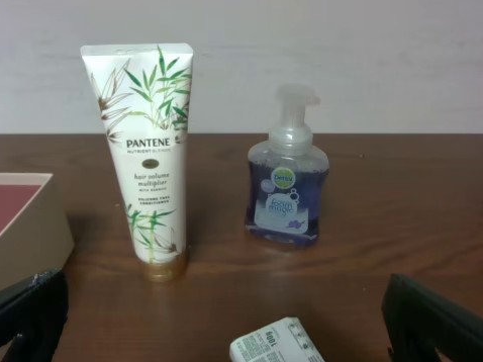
If the tube swapped spots with whatever lies at the centre of the frame, would the centre item head left or right? Answer: left
Sweeping your eyes right to left across the picture, which one do you see second, the bottle seen at (288, 163) or the tube? Answer: the tube
